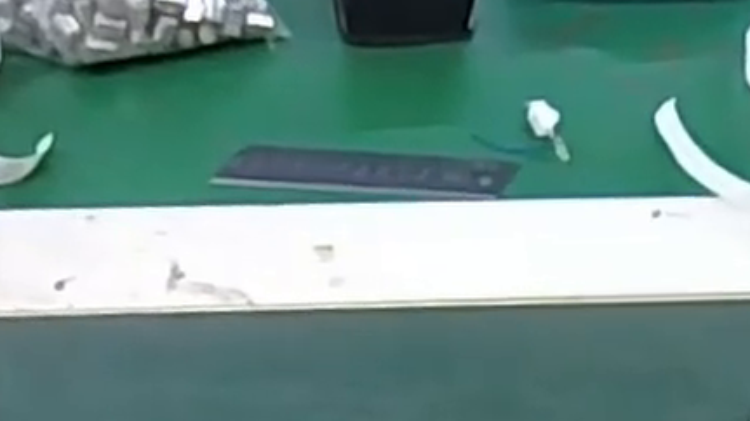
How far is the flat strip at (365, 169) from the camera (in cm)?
45.6
